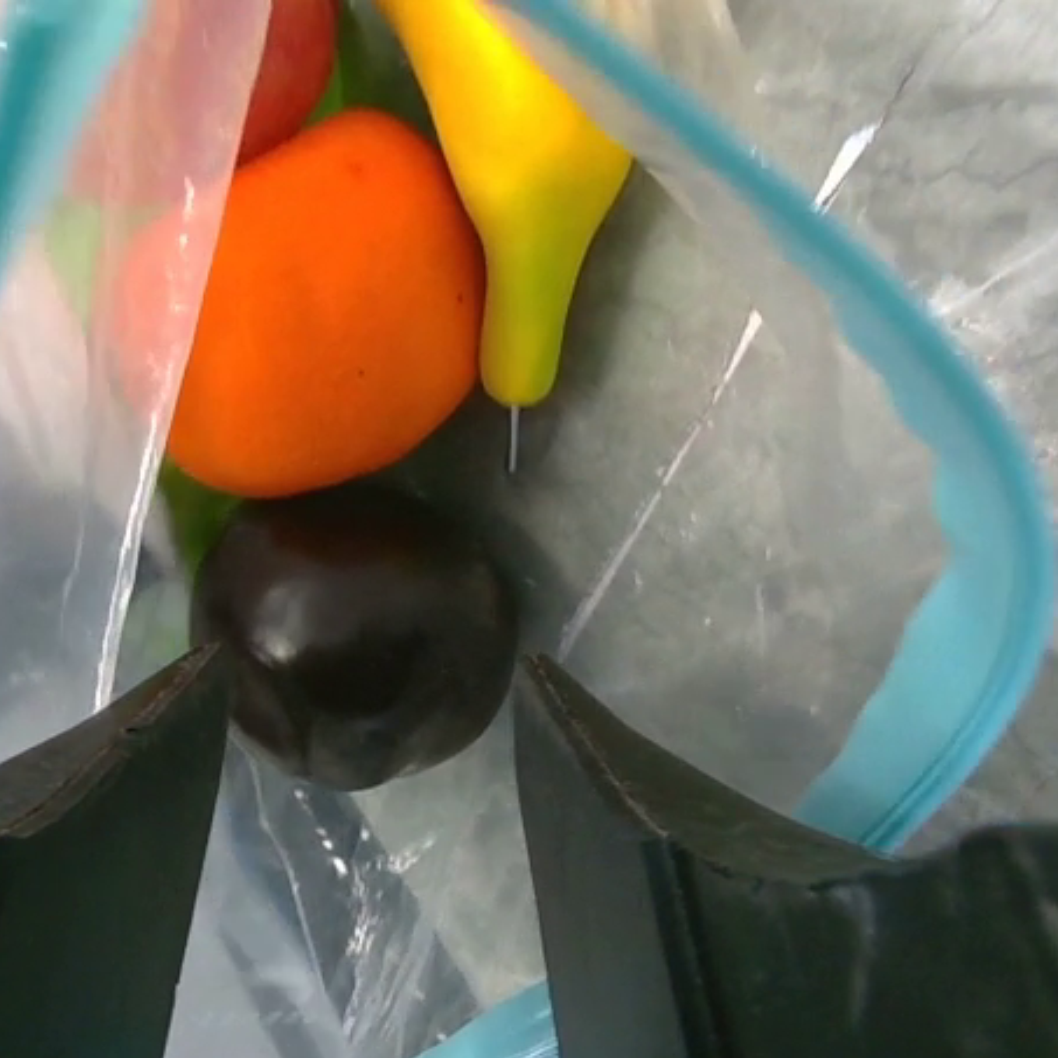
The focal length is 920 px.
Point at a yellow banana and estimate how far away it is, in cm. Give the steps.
Position in the image: (538, 173)
Opposite edges: (463, 200), (627, 154)
Apparent size = sqrt((627 - 463)^2 + (200 - 154)^2) = 170 px
Actual size: about 2.6 cm
Distance from the camera = focal length * actual size / apparent size = 920 * 2.6 / 170 = 14.1 cm
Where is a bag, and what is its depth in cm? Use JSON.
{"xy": [771, 536], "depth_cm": 14.4}
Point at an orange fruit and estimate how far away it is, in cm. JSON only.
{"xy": [337, 339], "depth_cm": 14.7}
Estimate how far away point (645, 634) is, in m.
0.170
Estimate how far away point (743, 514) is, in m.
0.148
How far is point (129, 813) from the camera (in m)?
0.100
